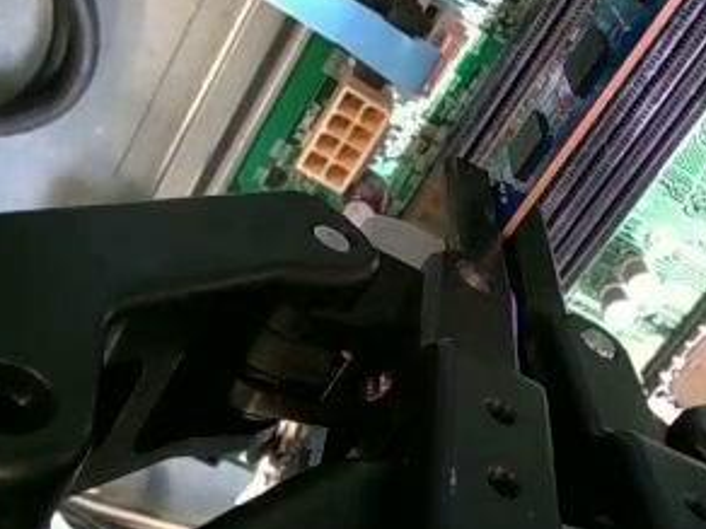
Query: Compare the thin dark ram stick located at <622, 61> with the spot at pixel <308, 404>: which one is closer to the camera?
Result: The spot at pixel <308, 404>.
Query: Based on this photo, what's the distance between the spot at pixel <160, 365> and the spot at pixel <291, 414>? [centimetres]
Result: 2.2 centimetres.
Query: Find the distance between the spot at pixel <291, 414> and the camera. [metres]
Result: 0.114 metres.
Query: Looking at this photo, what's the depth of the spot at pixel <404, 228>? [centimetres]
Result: 13.5 centimetres.
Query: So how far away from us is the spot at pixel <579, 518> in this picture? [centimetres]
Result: 9.7 centimetres.
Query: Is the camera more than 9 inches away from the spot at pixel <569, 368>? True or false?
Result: False.
